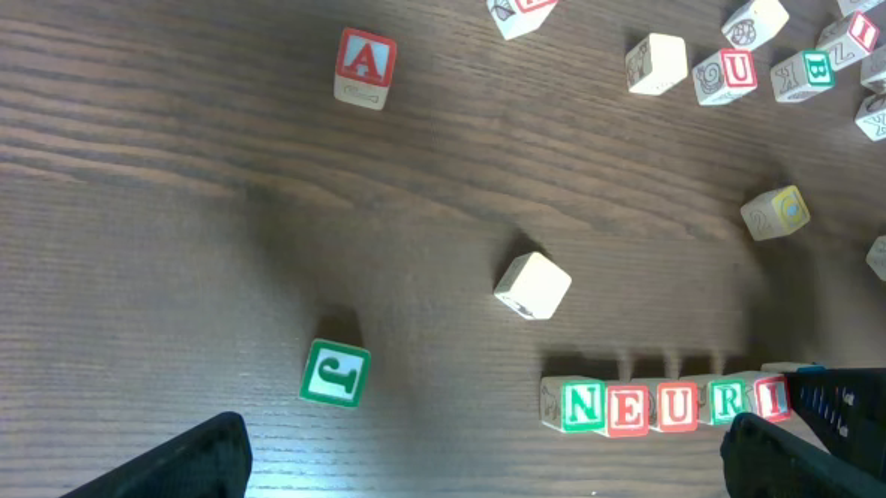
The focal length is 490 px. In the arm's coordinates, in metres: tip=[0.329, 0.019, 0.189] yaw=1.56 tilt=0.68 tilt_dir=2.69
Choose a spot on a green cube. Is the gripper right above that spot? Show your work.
Green cube: pixel (337, 365)
Spot straight below the gripper: (368, 375)
Gap right in the picture: about -0.019 m
Gap up in the picture: about 0.007 m
Picture right, in the arm's axes = (cos(yaw), sin(yaw)) = (cos(1.56), sin(1.56)) = (0.011, 1.000)
Picture up, in the arm's axes = (-sin(yaw), cos(yaw)) = (-1.000, 0.011)
Move = gap right * picture right + gap up * picture up = -0.019 * (0.011, 1.000) + 0.007 * (-1.000, 0.011) = (-0.007, -0.019) m
New position = tip + move = (0.329, 0.019) + (-0.007, -0.019) = (0.322, 0.000) m
Distance to move = sqrt((-0.007)^2 + (-0.019)^2) = 0.02025 m
Lined up (within 0.02 m)? 0.02025 >= 0.02, so no
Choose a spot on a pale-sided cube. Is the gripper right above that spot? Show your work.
Pale-sided cube: pixel (656, 60)
Spot straight below the gripper: (368, 375)
Gap right in the picture: about 0.181 m
Gap up in the picture: about 0.213 m
Picture right, in the arm's axes = (cos(yaw), sin(yaw)) = (cos(1.56), sin(1.56)) = (0.011, 1.000)
Picture up, in the arm's axes = (-sin(yaw), cos(yaw)) = (-1.000, 0.011)
Move = gap right * picture right + gap up * picture up = 0.181 * (0.011, 1.000) + 0.213 * (-1.000, 0.011) = (-0.211, 0.183) m
New position = tip + move = (0.329, 0.019) + (-0.211, 0.183) = (0.118, 0.202) m
Distance to move = sqrt((-0.211)^2 + 0.183^2) = 0.279 m
Lined up (within 0.02 m)? 0.279 >= 0.02, so no
